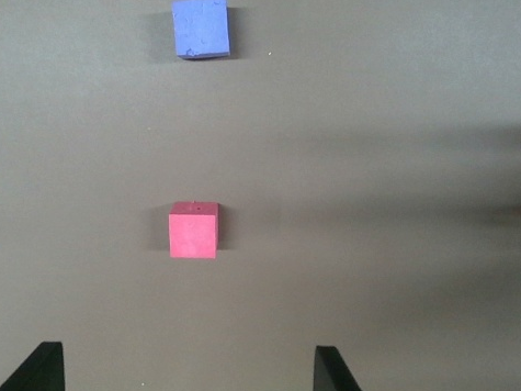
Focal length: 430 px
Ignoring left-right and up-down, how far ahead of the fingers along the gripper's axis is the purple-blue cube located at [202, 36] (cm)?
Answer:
around 33.6 cm
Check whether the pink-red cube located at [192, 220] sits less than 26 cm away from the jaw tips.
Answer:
no
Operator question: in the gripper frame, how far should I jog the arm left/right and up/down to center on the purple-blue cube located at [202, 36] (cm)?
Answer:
left 0.6 cm and up 22.8 cm
